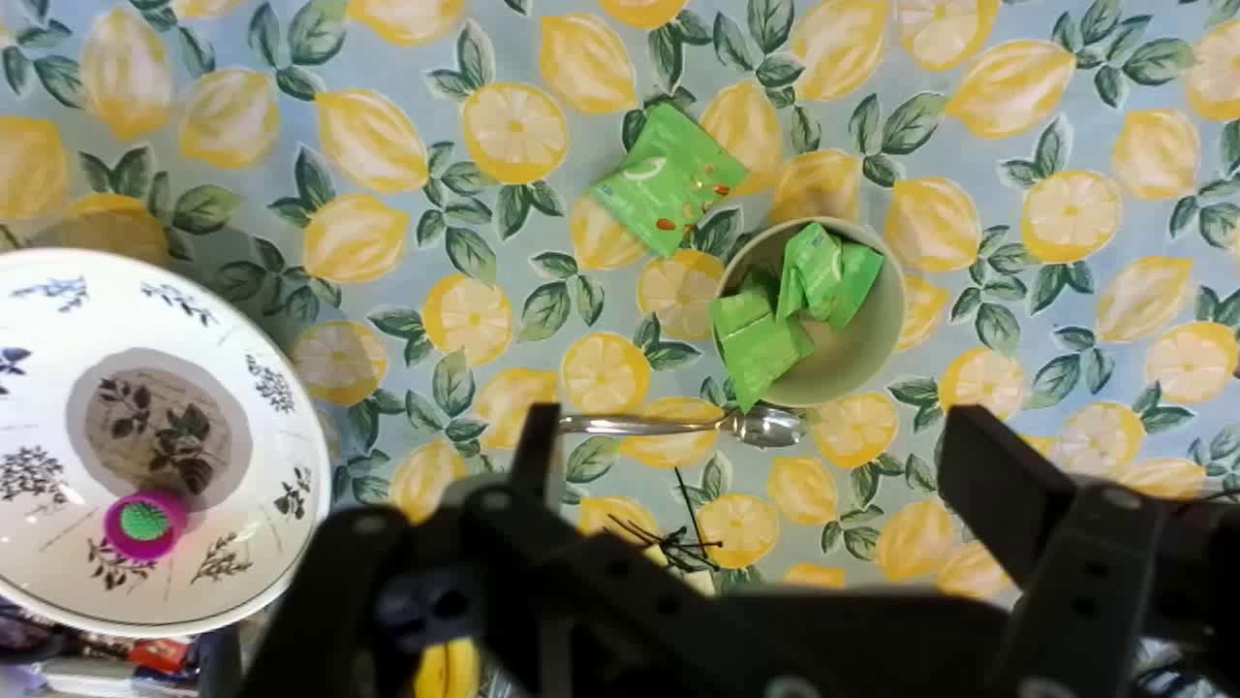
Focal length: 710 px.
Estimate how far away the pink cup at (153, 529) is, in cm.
58.0
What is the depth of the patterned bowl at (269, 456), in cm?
59.3
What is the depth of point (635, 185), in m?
0.532
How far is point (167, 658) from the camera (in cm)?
65.7
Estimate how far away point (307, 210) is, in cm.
55.6
